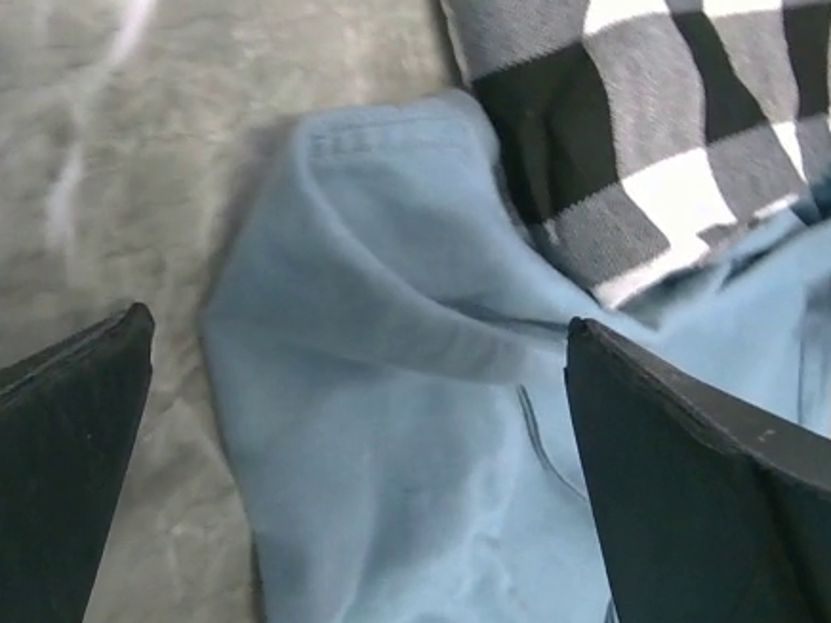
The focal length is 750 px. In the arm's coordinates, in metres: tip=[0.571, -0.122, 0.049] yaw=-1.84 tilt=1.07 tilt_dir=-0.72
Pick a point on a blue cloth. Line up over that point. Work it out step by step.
Blue cloth: at (384, 324)
Spot straight below the gripper: (305, 325)
Error right in the picture ≈ 0.016 m
Error up in the picture ≈ 0.000 m
Picture right, in the arm's axes = (cos(yaw), sin(yaw)) = (cos(-1.84), sin(-1.84)) = (-0.266, -0.964)
Picture up, in the arm's axes = (-sin(yaw), cos(yaw)) = (0.964, -0.266)
Move = error right * picture right + error up * picture up = 0.016 * (-0.266, -0.964) + 0.000 * (0.964, -0.266) = (-0.004, -0.015) m
Target = tip + move = (0.571, -0.122) + (-0.004, -0.015) = (0.567, -0.137) m
Distance to move = sqrt((-0.004)^2 + (-0.015)^2) = 0.016 m
Lined up before moving (within 0.02 m)? 0.016 < 0.02, so yes
